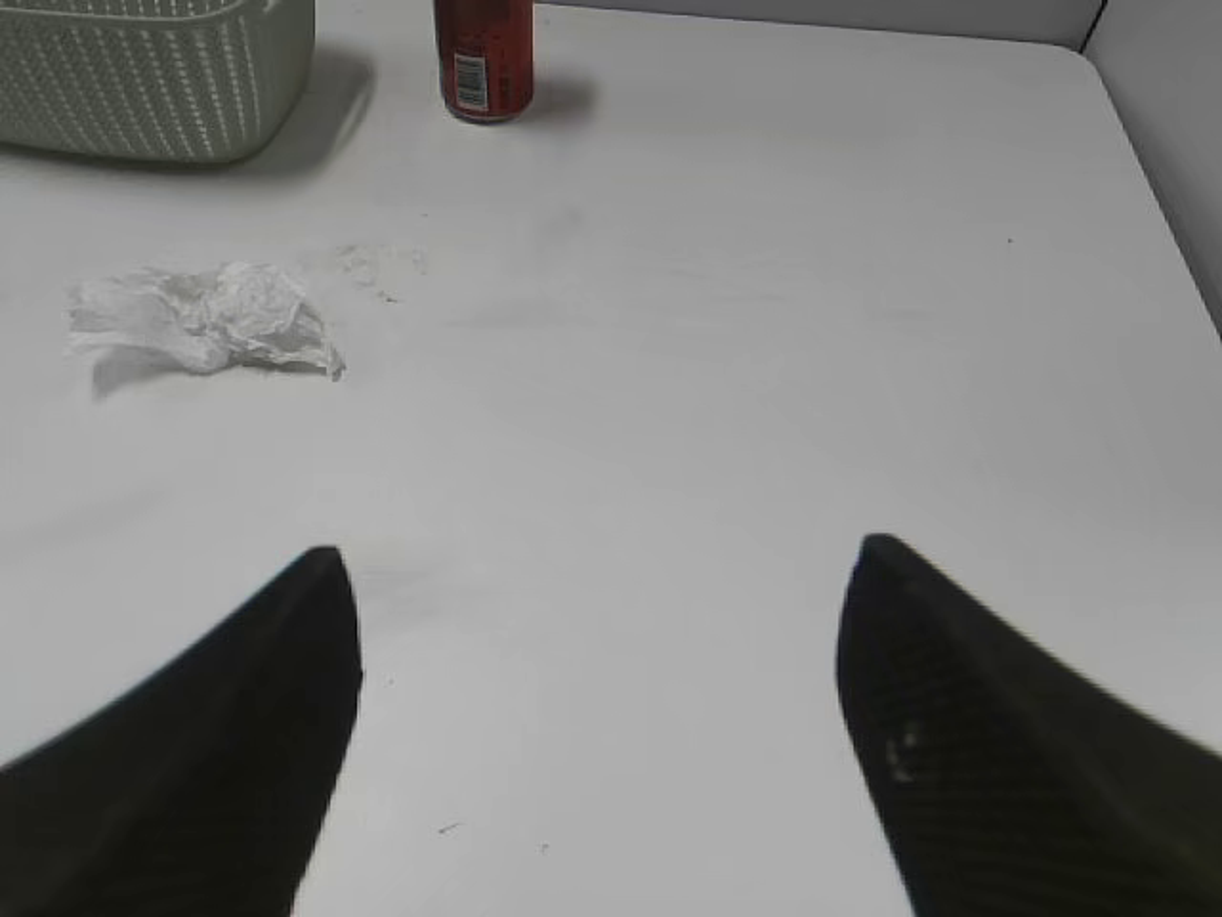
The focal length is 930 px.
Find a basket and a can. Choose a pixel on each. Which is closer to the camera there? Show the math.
Basket: pixel (159, 81), depth ≈ 45.2 cm
Can: pixel (485, 37), depth ≈ 49.7 cm
Compare the depths: 45.2 < 49.7
Closer: basket
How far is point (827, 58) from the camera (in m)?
0.597
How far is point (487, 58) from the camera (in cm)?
50.6
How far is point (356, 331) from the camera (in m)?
0.432
